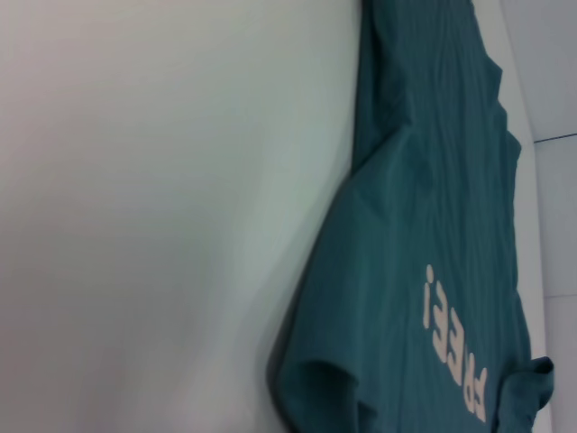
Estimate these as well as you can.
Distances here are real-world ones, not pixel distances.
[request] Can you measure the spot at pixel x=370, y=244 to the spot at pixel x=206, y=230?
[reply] About 10.6 centimetres.
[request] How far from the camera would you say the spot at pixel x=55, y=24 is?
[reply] About 13.0 centimetres from the camera.
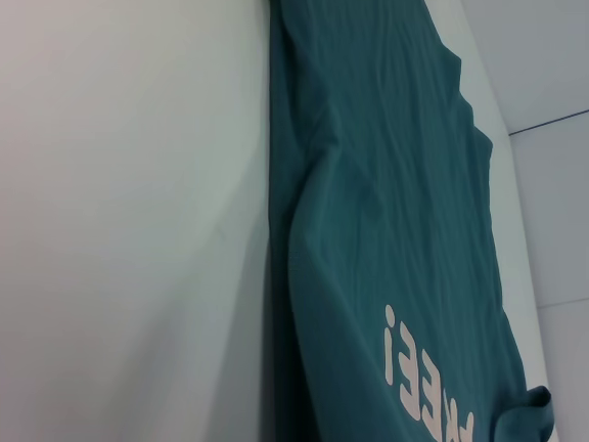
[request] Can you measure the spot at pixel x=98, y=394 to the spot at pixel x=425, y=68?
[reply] About 53.9 centimetres.
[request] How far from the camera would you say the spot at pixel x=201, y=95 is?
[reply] About 23.2 centimetres from the camera.
